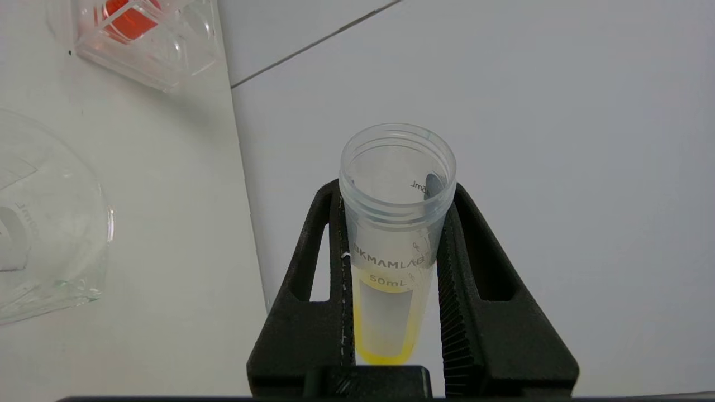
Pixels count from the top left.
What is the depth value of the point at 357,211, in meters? Roughly 0.104 meters from the viewpoint.
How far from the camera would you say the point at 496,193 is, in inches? I'd say 12.6 inches.
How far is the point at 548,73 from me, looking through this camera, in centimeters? Estimated at 31.3 centimeters.
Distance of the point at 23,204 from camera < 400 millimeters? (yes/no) yes
